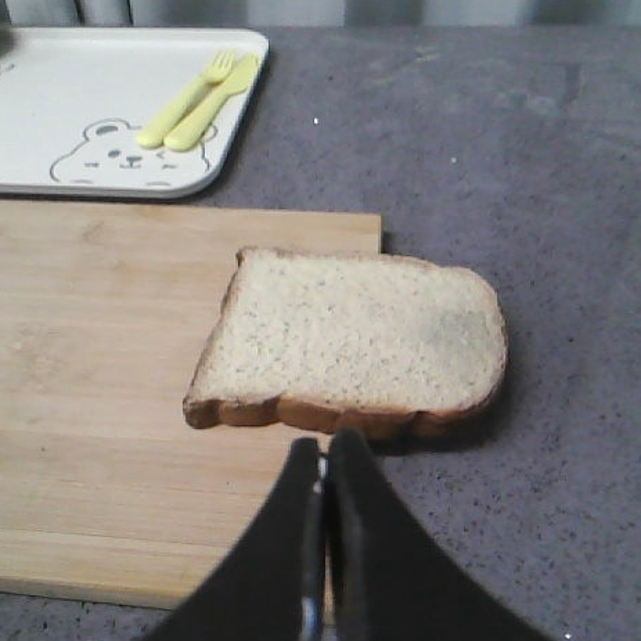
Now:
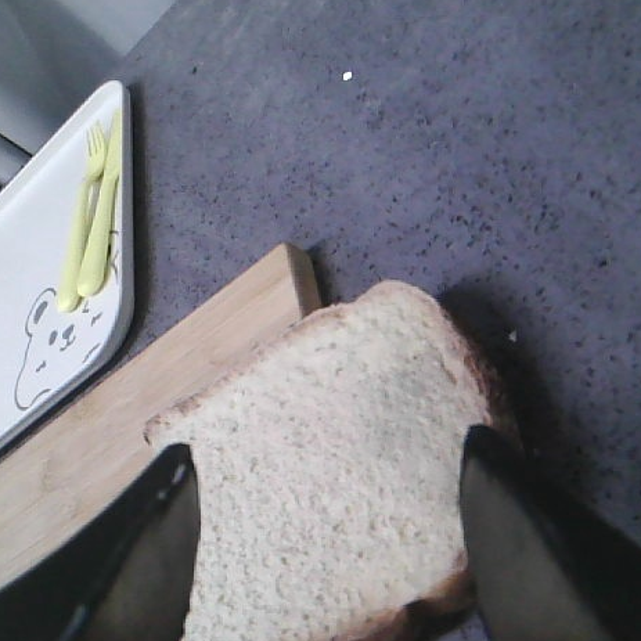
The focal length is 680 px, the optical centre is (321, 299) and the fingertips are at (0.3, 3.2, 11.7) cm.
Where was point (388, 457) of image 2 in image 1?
[433, 346]
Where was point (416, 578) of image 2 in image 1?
[429, 402]
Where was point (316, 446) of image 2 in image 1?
[383, 319]
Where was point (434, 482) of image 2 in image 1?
[457, 369]
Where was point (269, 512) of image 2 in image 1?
[334, 334]
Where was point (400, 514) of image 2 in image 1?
[430, 373]
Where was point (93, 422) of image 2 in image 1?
[157, 224]
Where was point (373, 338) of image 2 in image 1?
[445, 290]
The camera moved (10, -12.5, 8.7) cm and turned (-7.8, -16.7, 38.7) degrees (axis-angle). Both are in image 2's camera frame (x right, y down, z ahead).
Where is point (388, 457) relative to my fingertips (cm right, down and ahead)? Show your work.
Same point in image 1: (433, 346)
Lens distortion: small
Corrected for the turn = (433, 346) rotated by (7.8, 16.7, -38.7) degrees = (613, 101)
Parallax in y = 101 - 457 = -356 px
Pixels from centre = 101 - 299 = -198 px
Depth = (focal length * move down - pixels from centre * move ahead) / parallax = (680 * (-12.5) - (-198) * 8.7) / (-356) = (-8500 - (-1722.6)) / (-356) = -6777.4 / (-356) = 19.0 cm
Right of the camera = (x - centre x) * depth / focal length = (388 - 321) * 19.0 / 680 = 1.9 cm
Down from the camera = (y - centre y) * depth / focal length = (457 - 299) * 19.0 / 680 = 4.4 cm
Offset = (right, down, depth) - fingertips = (1.9, 4.4, 19.0) - (0.3, 3.2, 11.7) = (1.6, 1.2, 7.3) cm
Would the fingertips close on that exact spot? no
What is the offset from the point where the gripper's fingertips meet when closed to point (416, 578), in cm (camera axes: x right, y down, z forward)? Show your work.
Same point in image 1: (429, 402)
Lens distortion: small
Corrected for the turn = (429, 402) rotated by (7.8, 16.7, -38.7) degrees = (647, 153)
Parallax in y = 153 - 578 = -425 px
Pixels from centre = 153 - 299 = -146 px
Depth = (focal length * move down - pixels from centre * move ahead) / parallax = (680 * (-12.5) - (-146) * 8.7) / (-425) = (-8500 - (-1270.2)) / (-425) = -7229.8 / (-425) = 17.0 cm
Right of the camera = (x - centre x) * depth / focal length = (416 - 321) * 17.0 / 680 = 2.4 cm
Down from the camera = (y - centre y) * depth / focal length = (578 - 299) * 17.0 / 680 = 7.0 cm
Offset = (right, down, depth) - fingertips = (2.4, 7.0, 17.0) - (0.3, 3.2, 11.7) = (2.1, 3.8, 5.3) cm
Would the fingertips close on that exact spot? no
